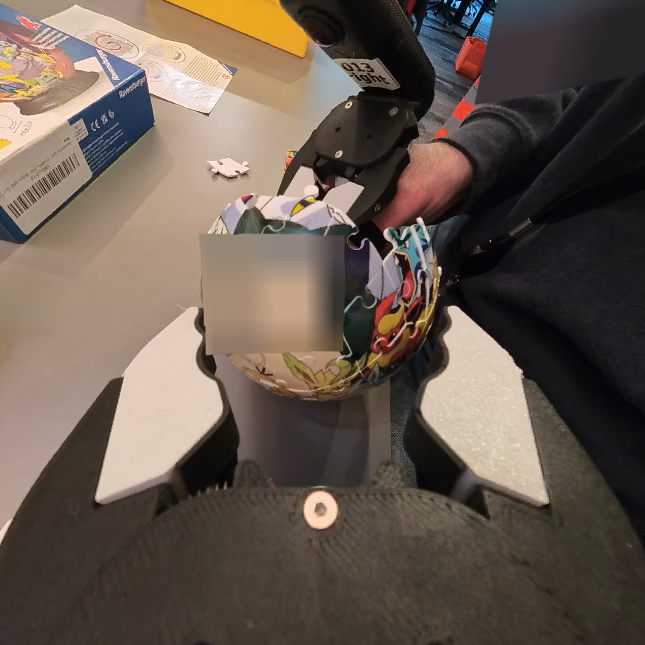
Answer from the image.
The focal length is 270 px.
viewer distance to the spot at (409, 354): 12.6 cm
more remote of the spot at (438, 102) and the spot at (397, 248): the spot at (438, 102)
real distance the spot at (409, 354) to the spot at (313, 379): 4.6 cm
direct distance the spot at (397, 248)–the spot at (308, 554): 9.9 cm
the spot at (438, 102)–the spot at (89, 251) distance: 335.8 cm
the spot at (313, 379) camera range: 11.5 cm
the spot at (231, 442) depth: 7.3 cm
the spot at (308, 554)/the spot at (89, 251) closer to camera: the spot at (308, 554)
